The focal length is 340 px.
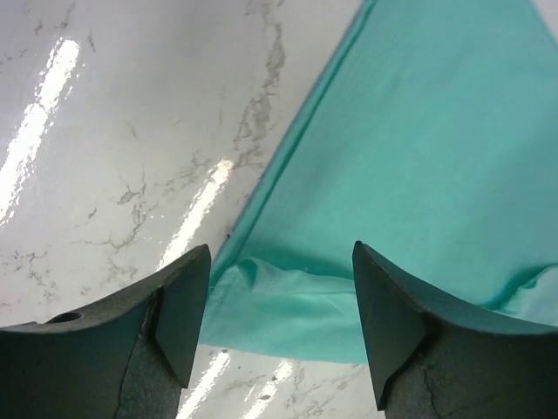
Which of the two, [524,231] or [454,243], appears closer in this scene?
[454,243]

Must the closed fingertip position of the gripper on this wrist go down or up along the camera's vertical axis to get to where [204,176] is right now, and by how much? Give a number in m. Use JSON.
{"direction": "up", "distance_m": 0.040}

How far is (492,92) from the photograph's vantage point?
0.280 metres

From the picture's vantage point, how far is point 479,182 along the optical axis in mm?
321

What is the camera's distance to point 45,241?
0.195 meters

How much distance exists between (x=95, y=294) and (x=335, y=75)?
211 mm

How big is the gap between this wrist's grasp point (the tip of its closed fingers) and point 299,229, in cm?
11.3

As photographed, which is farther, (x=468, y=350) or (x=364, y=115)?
(x=364, y=115)

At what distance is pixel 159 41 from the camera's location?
0.176m

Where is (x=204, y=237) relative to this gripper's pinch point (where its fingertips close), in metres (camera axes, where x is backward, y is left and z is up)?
(-0.084, 0.052, 0.000)

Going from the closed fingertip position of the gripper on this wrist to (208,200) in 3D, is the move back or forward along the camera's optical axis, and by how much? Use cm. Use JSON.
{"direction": "forward", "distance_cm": 7.4}

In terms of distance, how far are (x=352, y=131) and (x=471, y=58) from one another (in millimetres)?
112

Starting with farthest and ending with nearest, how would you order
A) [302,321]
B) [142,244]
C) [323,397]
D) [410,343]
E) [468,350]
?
[323,397]
[302,321]
[142,244]
[410,343]
[468,350]

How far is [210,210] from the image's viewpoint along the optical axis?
227 mm

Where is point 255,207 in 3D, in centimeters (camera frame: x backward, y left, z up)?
(-23.9, 2.0, 0.3)

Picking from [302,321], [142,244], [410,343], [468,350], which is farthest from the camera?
[302,321]

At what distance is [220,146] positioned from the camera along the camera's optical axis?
211mm

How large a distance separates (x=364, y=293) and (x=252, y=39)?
0.496 feet

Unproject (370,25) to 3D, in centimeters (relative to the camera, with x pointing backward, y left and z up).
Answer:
(-21.6, -5.6, 11.8)

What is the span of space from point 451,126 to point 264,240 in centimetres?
17.9

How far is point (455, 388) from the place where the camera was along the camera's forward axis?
0.063 metres

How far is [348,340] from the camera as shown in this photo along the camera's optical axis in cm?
34.3

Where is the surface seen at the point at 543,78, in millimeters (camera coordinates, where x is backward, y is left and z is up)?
(-296, -228, 117)

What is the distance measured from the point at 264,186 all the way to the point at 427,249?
19.0cm

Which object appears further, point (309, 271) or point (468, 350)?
point (309, 271)

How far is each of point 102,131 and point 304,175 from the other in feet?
0.423

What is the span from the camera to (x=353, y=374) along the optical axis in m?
0.374
